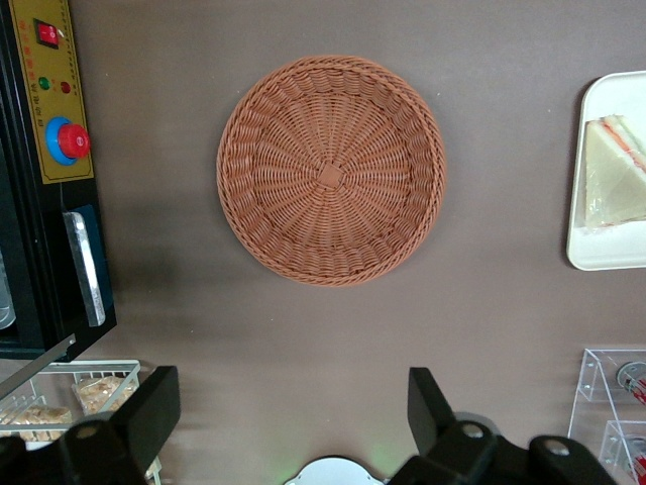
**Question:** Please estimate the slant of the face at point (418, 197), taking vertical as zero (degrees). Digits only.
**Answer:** 33

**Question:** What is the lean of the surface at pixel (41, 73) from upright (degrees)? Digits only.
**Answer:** 2

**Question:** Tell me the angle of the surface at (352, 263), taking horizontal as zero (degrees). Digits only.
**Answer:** 48

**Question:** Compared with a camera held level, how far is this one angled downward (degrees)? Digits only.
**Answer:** 73

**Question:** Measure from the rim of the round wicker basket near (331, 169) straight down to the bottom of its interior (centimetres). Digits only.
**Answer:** 4.4

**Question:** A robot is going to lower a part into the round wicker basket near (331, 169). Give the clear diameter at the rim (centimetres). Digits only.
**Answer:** 26.9

